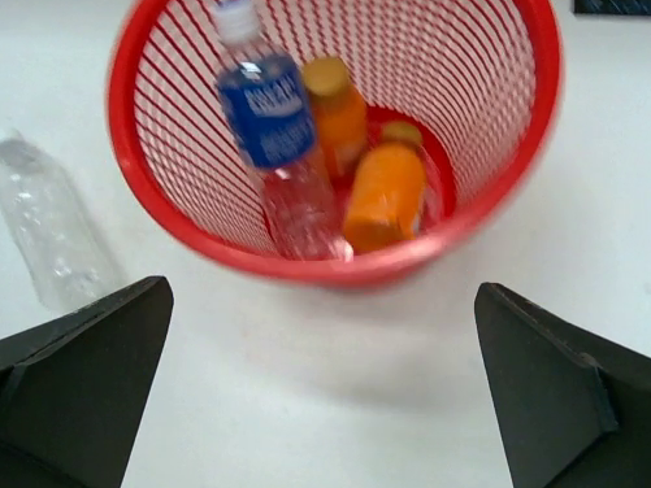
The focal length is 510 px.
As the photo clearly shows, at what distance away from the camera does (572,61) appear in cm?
50.2

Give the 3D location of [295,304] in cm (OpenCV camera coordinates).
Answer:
(-2.7, 5.5, 47.0)

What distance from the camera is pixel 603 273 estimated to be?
0.438 metres

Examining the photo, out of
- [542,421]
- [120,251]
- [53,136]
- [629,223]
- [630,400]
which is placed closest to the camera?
[630,400]

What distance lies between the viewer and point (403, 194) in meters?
0.405

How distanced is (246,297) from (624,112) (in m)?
0.405

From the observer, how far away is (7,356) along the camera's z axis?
0.088 meters

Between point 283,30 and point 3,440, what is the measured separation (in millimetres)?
405

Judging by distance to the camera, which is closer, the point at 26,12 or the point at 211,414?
the point at 211,414

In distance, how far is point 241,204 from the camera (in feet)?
1.413

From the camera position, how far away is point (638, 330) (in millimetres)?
420

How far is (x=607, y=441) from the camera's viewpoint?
7.5 cm

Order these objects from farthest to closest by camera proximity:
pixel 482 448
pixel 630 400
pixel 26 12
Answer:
1. pixel 26 12
2. pixel 482 448
3. pixel 630 400

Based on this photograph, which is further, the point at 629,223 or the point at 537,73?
the point at 629,223

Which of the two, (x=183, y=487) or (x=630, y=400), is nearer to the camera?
(x=630, y=400)

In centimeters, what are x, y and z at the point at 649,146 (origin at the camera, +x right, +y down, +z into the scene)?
(30.6, -9.3, 46.5)

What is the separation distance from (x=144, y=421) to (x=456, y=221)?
35.2cm

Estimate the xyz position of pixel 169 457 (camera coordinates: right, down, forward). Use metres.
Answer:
(-0.136, 0.186, 0.449)

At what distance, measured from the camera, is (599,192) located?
0.459m

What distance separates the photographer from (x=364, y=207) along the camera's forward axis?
404 mm

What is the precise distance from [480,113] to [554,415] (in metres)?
0.323

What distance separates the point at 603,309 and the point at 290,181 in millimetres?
289

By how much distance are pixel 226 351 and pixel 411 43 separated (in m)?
0.314
